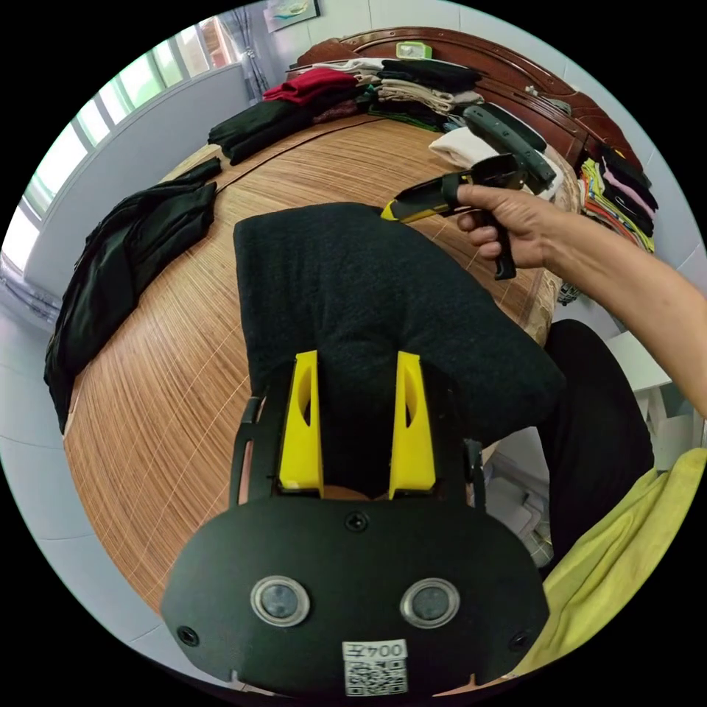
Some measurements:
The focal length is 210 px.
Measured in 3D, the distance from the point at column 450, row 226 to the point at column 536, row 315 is 22 centimeters.
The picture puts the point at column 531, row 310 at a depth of 26 centimeters.
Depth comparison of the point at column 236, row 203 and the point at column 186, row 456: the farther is the point at column 236, row 203.
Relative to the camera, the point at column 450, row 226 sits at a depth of 31 centimeters.
